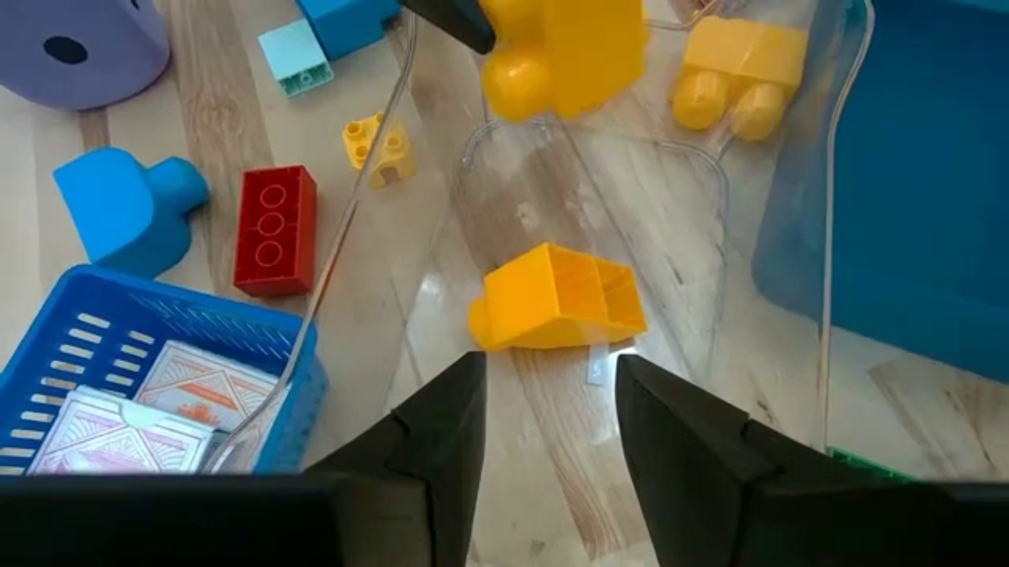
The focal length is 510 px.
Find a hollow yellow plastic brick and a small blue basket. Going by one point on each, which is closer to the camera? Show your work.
Hollow yellow plastic brick: at (558, 301), depth ≈ 19.6 cm
Small blue basket: at (111, 315), depth ≈ 22.4 cm
Comparison: 19.6 < 22.4
Closer to the camera: hollow yellow plastic brick
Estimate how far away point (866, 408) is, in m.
0.235
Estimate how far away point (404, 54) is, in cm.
32.1
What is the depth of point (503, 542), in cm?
22.1
